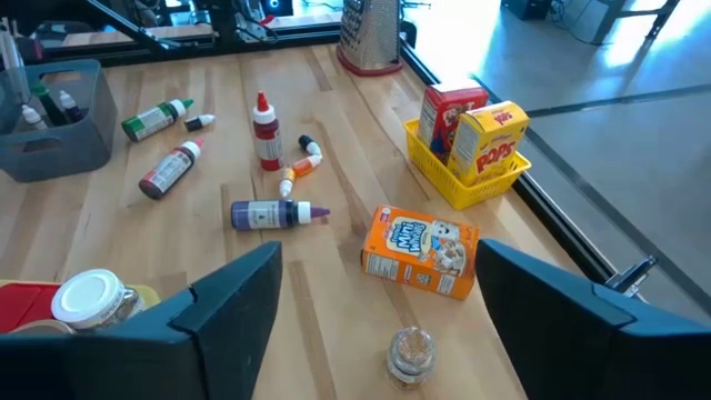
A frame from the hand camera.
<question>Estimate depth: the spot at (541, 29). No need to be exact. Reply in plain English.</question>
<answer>Judging by eye, the spot at (541, 29) is 310 cm from the camera.</answer>
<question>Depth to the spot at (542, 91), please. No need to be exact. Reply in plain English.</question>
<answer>The spot at (542, 91) is at a depth of 238 cm.</answer>
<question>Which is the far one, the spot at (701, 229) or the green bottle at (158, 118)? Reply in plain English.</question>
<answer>When the spot at (701, 229) and the green bottle at (158, 118) are compared by camera distance, the farther is the spot at (701, 229).</answer>
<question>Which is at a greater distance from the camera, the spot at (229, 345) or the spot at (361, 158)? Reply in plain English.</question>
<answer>Of the spot at (229, 345) and the spot at (361, 158), the camera is farther from the spot at (361, 158).</answer>
